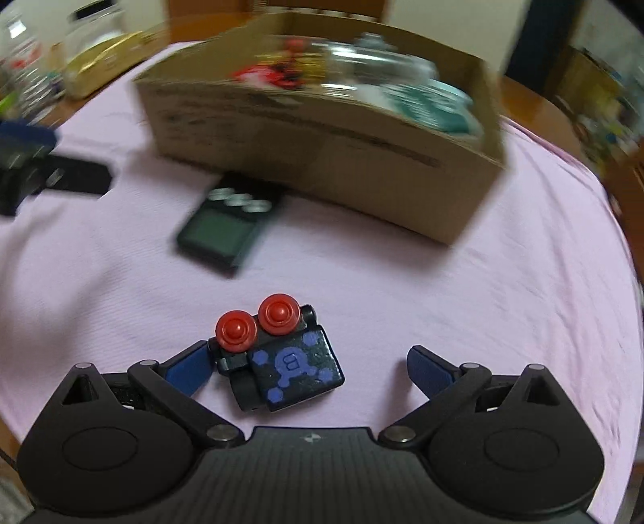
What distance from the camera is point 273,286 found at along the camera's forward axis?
0.552ft

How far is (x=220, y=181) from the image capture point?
7.60 inches

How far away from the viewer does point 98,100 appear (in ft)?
0.912

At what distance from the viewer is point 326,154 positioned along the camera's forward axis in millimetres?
159

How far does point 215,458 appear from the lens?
1.87 inches

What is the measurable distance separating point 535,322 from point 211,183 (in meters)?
0.251

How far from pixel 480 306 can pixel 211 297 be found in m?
0.164

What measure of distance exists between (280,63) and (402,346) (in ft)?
0.786

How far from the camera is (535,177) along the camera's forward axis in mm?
234

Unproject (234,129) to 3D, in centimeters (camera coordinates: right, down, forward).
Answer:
(-4.7, -9.1, 16.5)

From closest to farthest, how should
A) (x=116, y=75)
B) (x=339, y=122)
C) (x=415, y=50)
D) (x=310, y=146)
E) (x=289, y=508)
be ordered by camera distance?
(x=289, y=508)
(x=339, y=122)
(x=310, y=146)
(x=415, y=50)
(x=116, y=75)

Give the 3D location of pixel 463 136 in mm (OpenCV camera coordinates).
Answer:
(103, -95, 168)

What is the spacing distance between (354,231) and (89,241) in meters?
0.192

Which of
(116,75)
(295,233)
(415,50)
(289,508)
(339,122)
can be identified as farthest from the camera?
(116,75)

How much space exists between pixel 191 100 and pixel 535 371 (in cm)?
21.9

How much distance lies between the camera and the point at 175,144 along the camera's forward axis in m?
0.194

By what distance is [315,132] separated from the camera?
0.148 metres

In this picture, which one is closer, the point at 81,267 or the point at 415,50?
the point at 81,267

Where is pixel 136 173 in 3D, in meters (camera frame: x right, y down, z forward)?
(-0.145, -0.086, 0.207)

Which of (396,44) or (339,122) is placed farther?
(396,44)

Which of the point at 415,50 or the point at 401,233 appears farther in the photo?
the point at 415,50

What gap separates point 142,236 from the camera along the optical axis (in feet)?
0.590

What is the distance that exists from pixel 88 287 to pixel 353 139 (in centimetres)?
18.9
